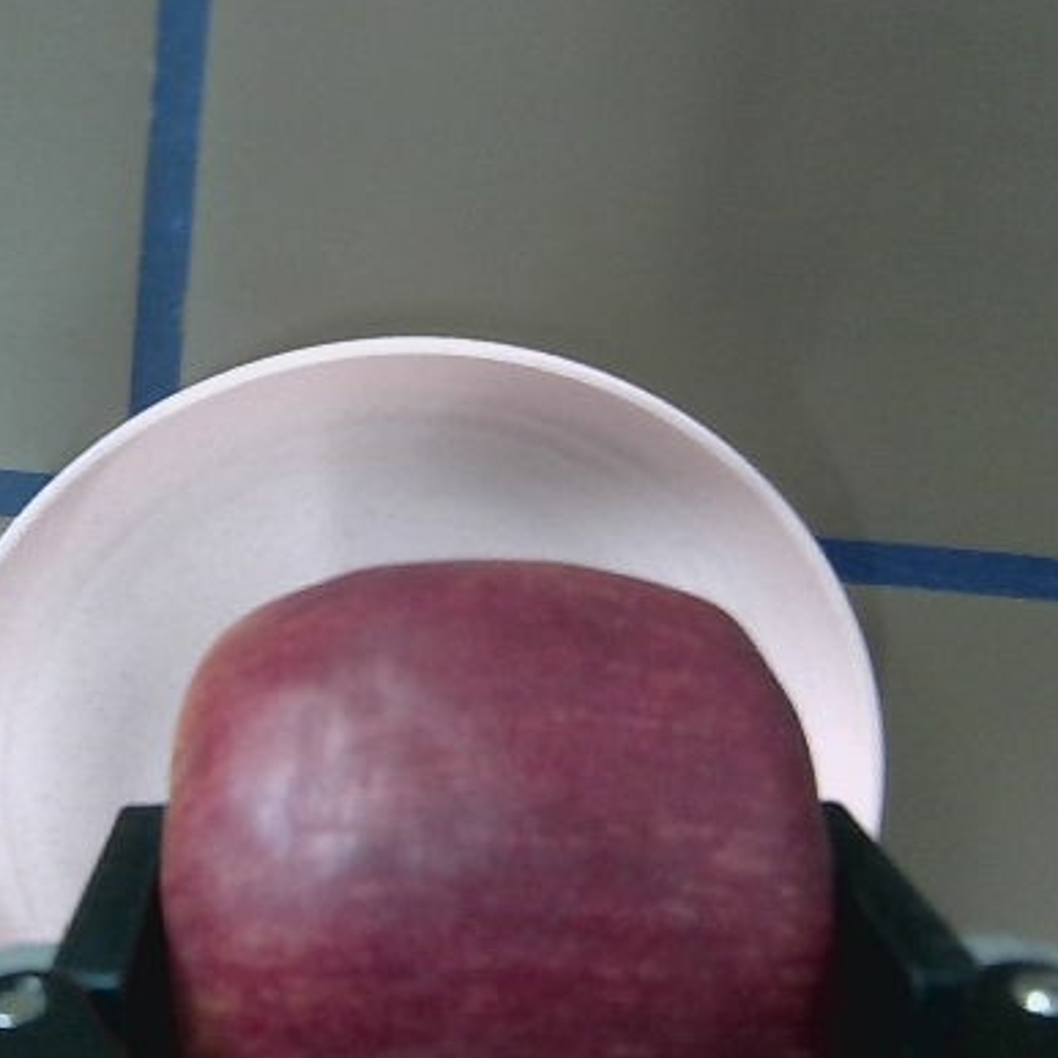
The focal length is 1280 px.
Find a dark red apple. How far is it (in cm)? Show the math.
Position in the image: (496, 878)
Edge pixels: (162, 887), (829, 887)
Apparent span = 829 - 162 = 667 px
Real span ≈ 6.5 cm
Depth = focal length × real span / apparent span = 1280 × 6.5 / 667 = 12.5 cm
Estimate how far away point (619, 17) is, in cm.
25.1
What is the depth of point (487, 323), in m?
0.264
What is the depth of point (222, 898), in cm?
12.2
